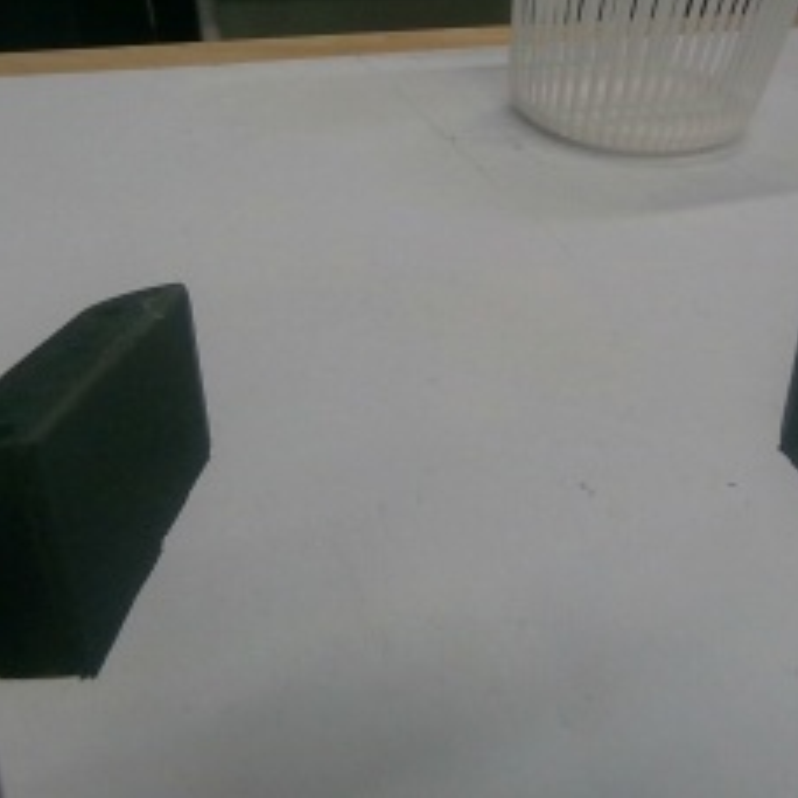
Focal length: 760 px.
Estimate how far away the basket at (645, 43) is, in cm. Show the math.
True span ≈ 11.8 cm
Edge pixels: (512, 56), (775, 56)
Span in pixels = 775 − 512 = 263 px
Distance from the camera = focal length × true span / span in pixels = 760 × 11.8 / 263 = 34.1 cm
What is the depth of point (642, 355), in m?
0.237
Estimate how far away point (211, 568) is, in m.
0.164
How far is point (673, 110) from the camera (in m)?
0.338
